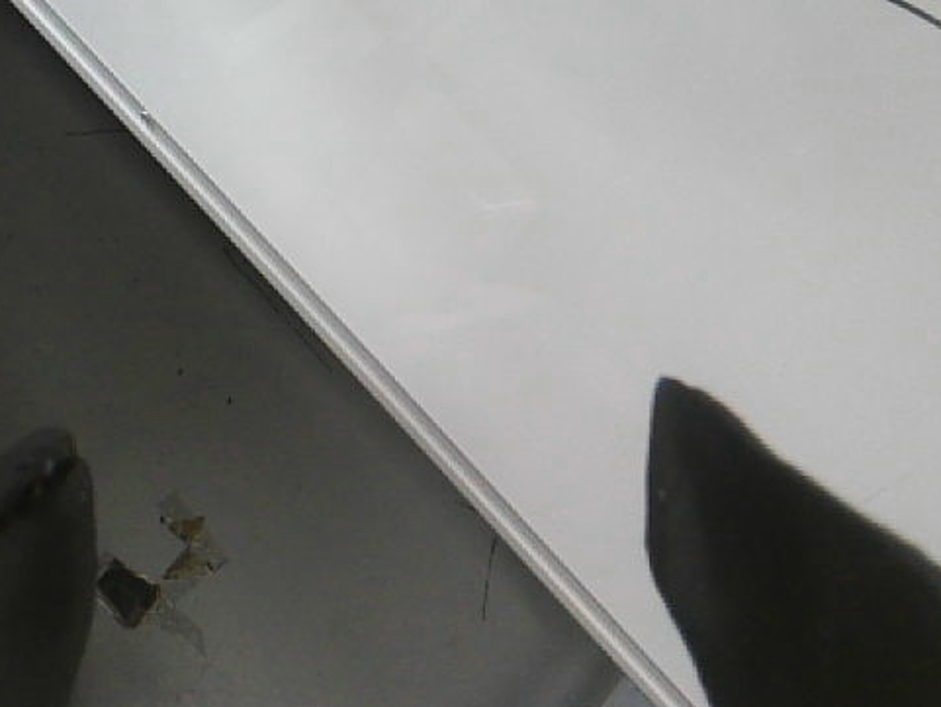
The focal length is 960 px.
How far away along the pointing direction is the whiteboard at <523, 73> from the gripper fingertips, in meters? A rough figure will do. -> 0.30 m
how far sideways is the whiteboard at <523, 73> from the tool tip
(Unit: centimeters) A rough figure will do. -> Right: 6 cm
